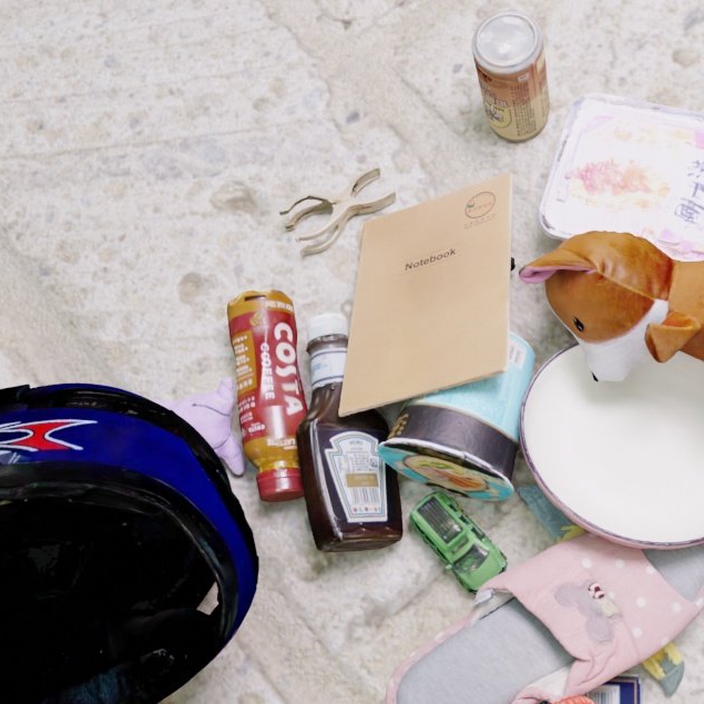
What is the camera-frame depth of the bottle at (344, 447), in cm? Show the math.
Opposite edges: (318, 315), (362, 550)
True size parallel to the image plane ≈ 19.5 cm
Size in the image = √((362 − 318)² + (550 − 315)²) = 239 px
Focal length ≈ 1020 px
Depth = focal length × true size / size in the image = 1020 × 19.5 / 239 = 83.2 cm
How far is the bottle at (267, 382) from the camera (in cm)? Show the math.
Opposite edges: (259, 291), (281, 502)
True size parallel to the image plane ≈ 17.7 cm
Size in the image = √((281 − 259)² + (502 − 291)²) = 212 px
Depth = focal length × true size / size in the image = 1020 × 17.7 / 212 = 85.2 cm
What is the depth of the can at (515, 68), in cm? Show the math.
Opposite edges: (499, 12), (526, 141)
True size parallel to the image plane ≈ 11.2 cm
Size in the image = √((526 − 499)² + (141 − 12)²) = 132 px
Depth = focal length × true size / size in the image = 1020 × 11.2 / 132 = 86.5 cm
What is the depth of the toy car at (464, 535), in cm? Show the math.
Opposite edges: (422, 499), (491, 578)
True size parallel to the image plane ≈ 8.4 cm
Size in the image = √((491 − 422)² + (578 − 499)²) = 105 px
Depth = focal length × true size / size in the image = 1020 × 8.4 / 105 = 81.6 cm
